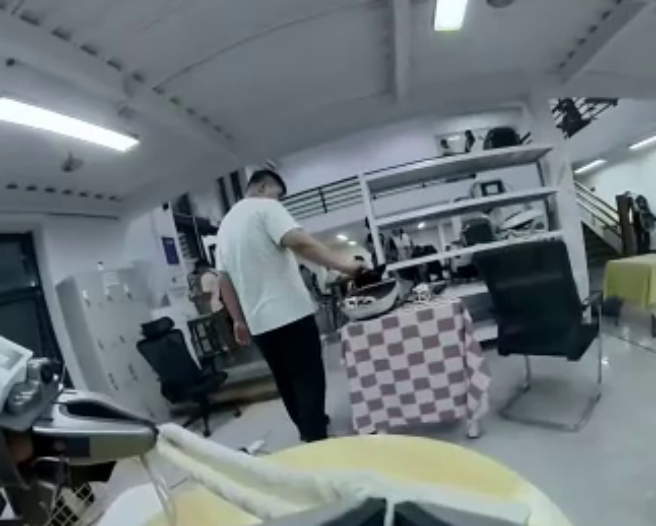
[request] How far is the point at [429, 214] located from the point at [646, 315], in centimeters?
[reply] I get 261.0 centimeters.
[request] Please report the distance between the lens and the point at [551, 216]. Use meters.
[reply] The point at [551, 216] sits about 2.879 meters away.
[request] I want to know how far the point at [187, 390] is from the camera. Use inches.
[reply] Roughly 107.4 inches.
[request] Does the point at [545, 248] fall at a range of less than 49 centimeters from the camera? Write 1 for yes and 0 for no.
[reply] 0
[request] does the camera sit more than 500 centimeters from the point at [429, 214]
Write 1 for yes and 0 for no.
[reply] 0
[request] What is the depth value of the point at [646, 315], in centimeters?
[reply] Looks like 219.1 centimeters.
